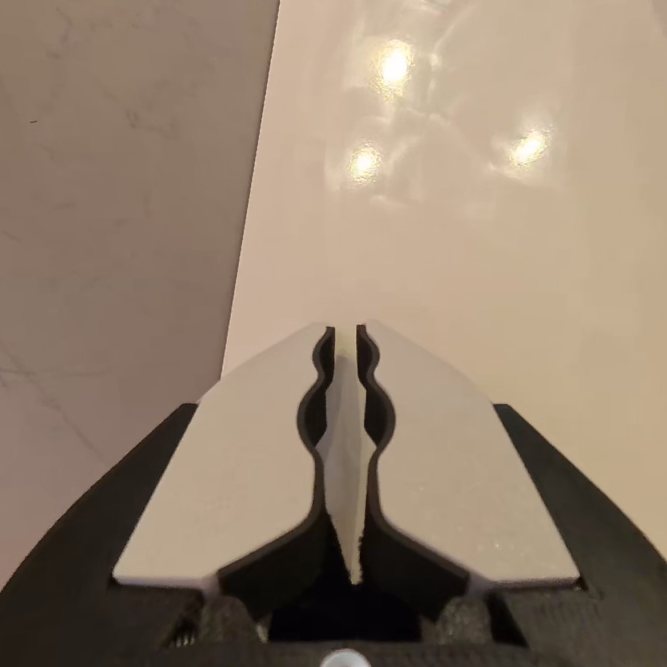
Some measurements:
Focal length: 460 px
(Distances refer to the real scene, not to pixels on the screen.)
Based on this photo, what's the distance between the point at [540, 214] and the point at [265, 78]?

~117 mm

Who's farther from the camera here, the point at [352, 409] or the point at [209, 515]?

the point at [352, 409]

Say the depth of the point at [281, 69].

~173 mm

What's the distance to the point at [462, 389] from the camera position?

~97 mm

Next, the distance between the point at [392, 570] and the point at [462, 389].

~41 mm

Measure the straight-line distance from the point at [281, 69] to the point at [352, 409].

~124 mm

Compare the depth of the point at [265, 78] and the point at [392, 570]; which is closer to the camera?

the point at [392, 570]

